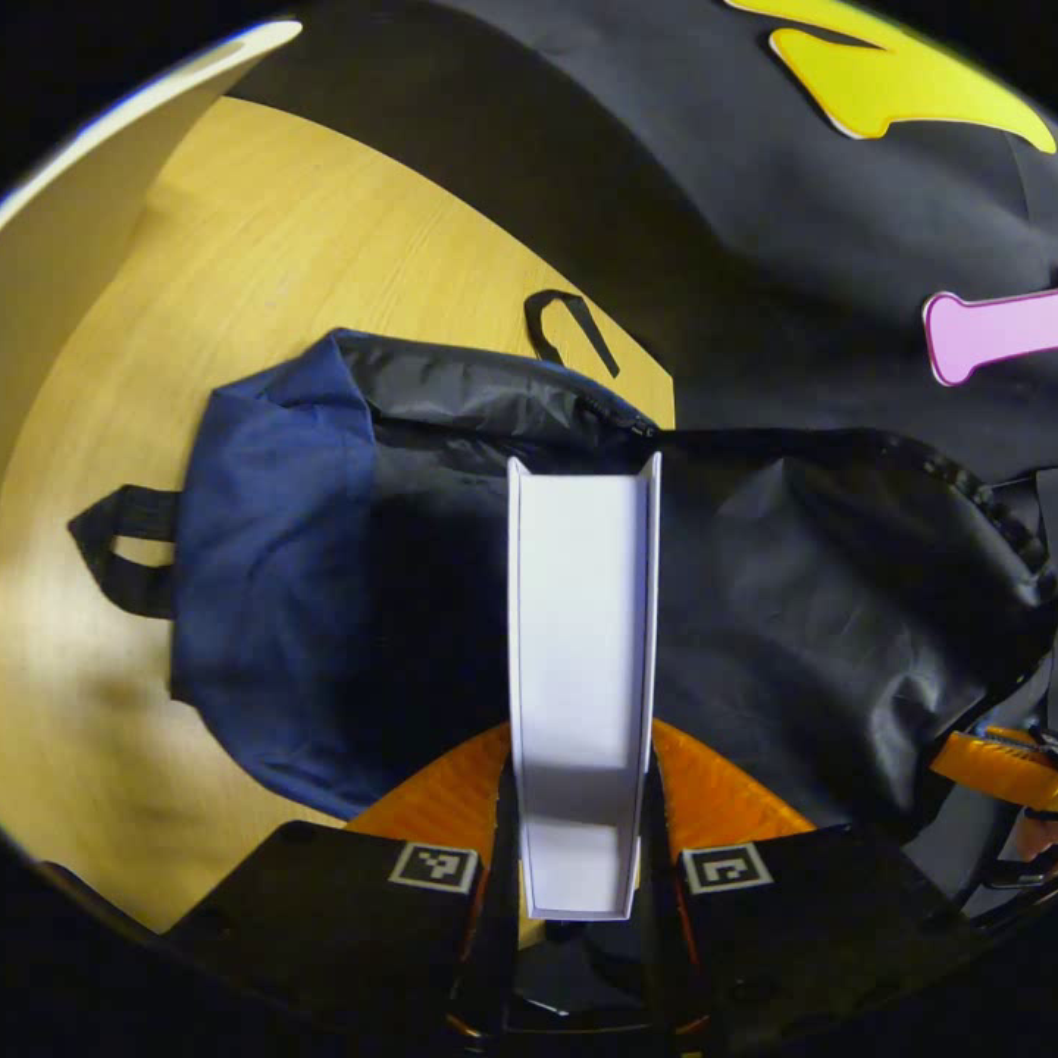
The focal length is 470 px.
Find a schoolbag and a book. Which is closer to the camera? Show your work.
Schoolbag: pixel (300, 572), depth: about 20.3 cm
Book: pixel (582, 647), depth: about 11.4 cm
Compare the depths: 11.4 < 20.3
Answer: book
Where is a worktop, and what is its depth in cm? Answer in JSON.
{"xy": [285, 250], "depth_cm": 20.0}
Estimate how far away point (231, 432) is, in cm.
17.2
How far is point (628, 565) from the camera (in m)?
0.115
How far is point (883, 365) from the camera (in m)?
0.481
